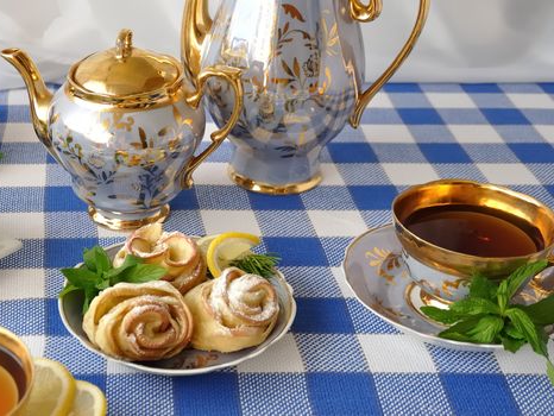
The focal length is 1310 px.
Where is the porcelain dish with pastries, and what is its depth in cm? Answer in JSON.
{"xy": [180, 321], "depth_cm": 81.3}
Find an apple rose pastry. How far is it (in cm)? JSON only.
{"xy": [139, 321], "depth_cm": 79.7}
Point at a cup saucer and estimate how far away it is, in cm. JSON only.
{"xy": [398, 289], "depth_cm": 90.1}
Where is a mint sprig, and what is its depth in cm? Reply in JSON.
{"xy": [106, 273], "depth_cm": 84.6}
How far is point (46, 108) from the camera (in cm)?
96.1
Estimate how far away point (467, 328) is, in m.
0.835
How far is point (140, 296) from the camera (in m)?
0.809
